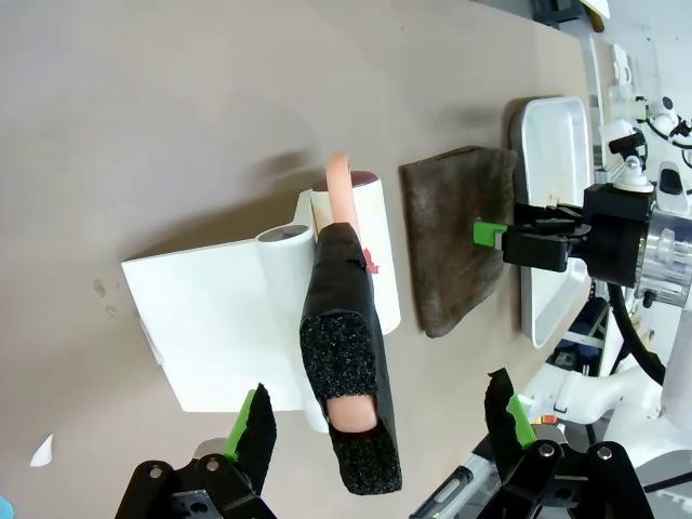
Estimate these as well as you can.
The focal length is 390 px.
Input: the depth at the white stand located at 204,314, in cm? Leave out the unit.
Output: 19.4
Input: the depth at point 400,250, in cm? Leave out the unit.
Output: 33.7
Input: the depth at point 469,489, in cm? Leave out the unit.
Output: 83.6
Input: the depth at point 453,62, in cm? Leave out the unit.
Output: 34.9
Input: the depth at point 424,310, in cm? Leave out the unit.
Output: 36.2
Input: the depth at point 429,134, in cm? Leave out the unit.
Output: 34.0
